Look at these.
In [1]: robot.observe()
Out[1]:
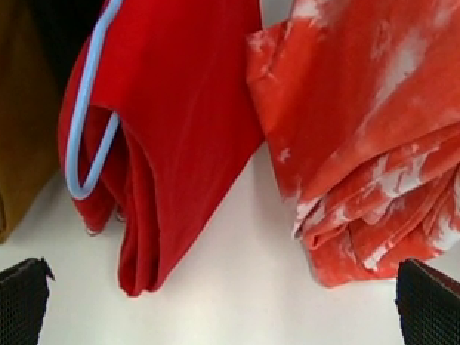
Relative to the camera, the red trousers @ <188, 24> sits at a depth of 26.3 centimeters.
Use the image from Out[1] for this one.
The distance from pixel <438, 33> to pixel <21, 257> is 34.9 centimeters.
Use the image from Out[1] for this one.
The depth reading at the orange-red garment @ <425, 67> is 28.0 centimeters.
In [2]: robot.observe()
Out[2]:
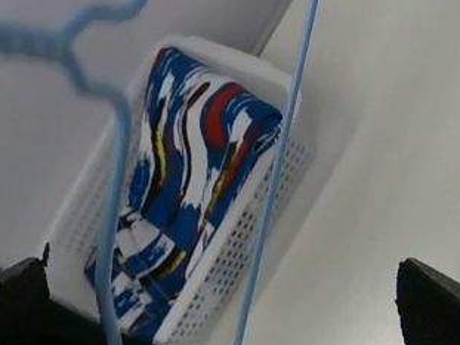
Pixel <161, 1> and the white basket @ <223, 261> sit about 33.0 centimeters from each other.
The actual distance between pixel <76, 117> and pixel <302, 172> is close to 27.6 centimeters.
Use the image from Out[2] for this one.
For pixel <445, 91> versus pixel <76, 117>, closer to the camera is pixel <445, 91>.
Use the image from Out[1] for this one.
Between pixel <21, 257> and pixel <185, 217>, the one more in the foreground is pixel <185, 217>.
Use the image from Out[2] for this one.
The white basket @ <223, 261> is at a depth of 57.2 centimeters.
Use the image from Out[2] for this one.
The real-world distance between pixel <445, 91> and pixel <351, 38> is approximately 14.0 centimeters.
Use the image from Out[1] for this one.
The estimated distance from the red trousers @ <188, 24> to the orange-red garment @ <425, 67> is 11.5 centimeters.
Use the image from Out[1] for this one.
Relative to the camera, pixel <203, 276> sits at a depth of 47.3 centimeters.
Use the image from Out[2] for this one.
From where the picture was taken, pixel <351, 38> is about 65.6 centimeters away.
